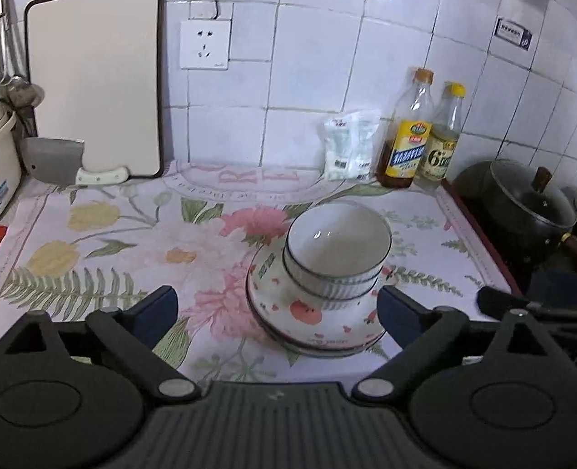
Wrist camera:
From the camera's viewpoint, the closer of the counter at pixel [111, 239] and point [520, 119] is the counter at pixel [111, 239].
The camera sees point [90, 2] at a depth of 40cm.
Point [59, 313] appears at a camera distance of 38cm.
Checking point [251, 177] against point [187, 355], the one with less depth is point [187, 355].
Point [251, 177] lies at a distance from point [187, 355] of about 38cm.
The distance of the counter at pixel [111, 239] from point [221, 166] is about 28cm.
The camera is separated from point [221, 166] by 67cm.
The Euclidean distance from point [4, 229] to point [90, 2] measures 43cm.
